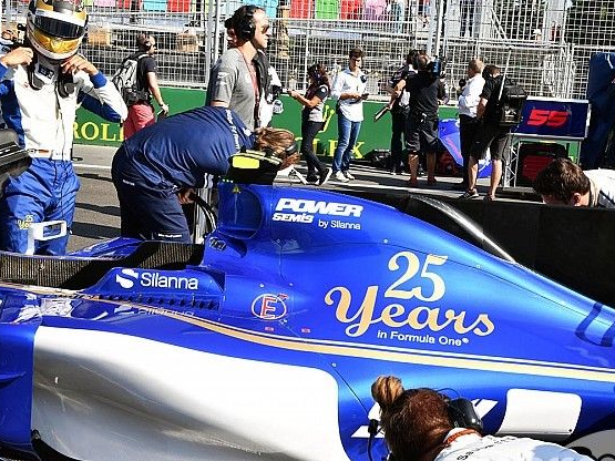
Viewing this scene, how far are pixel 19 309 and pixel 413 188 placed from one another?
30.4ft

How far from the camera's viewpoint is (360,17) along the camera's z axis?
528 inches

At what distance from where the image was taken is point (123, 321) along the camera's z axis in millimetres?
3514

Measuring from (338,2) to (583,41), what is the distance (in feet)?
10.6

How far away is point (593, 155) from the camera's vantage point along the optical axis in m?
12.0

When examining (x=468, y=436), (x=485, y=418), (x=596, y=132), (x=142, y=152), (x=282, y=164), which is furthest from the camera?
(x=596, y=132)

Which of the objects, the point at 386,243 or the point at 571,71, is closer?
the point at 386,243

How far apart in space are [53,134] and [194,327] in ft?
6.02

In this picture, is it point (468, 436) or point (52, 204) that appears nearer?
point (468, 436)

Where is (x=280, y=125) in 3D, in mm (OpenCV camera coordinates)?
(-375, -1474, 14196)

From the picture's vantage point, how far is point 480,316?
3648 mm

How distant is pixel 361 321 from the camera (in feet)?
11.9

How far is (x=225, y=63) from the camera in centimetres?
632

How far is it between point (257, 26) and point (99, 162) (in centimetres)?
673

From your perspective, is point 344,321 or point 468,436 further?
point 344,321

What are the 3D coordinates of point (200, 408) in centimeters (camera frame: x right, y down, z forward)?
(-36, 59, 336)

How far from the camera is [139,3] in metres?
13.5

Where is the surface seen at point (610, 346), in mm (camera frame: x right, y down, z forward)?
(1094, 419, 3679)

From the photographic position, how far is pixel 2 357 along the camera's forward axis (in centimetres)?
337

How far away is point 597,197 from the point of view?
4.51 meters

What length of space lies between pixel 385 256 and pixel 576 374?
0.79 meters

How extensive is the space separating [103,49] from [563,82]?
6.17m

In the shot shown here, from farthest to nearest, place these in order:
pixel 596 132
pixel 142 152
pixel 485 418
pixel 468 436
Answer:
pixel 596 132 → pixel 142 152 → pixel 485 418 → pixel 468 436
